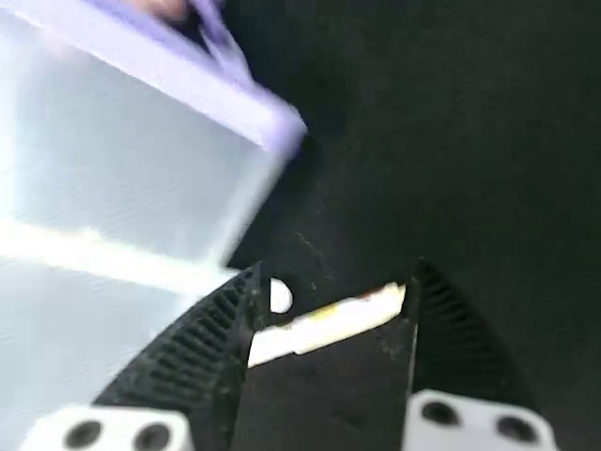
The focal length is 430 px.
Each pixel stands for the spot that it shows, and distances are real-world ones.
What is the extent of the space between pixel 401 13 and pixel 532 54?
0.05m

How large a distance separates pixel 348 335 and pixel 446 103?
9.9 cm

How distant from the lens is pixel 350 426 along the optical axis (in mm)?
197

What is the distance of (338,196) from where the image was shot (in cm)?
16.0

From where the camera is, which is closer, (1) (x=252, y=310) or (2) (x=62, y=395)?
(1) (x=252, y=310)

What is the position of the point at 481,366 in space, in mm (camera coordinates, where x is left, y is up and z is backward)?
(-38, -30, -87)

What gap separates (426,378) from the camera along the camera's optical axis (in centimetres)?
8.5

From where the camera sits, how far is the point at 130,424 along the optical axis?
0.247 ft

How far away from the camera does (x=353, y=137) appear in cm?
15.3

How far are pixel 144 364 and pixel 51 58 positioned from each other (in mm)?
110

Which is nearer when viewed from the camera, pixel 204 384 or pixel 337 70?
pixel 204 384

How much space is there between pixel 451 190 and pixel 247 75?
85 mm

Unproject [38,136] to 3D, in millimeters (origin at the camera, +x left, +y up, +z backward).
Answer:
(90, 30, -150)

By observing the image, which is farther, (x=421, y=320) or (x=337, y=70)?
(x=337, y=70)

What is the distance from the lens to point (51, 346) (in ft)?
0.58

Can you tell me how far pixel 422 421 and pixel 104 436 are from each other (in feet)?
0.18

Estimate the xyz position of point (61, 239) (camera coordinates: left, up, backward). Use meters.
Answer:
(0.088, -0.006, -0.162)

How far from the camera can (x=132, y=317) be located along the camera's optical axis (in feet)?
0.57

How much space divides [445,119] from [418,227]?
4.1cm

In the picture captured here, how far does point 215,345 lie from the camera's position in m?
0.10

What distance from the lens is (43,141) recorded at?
15.0cm
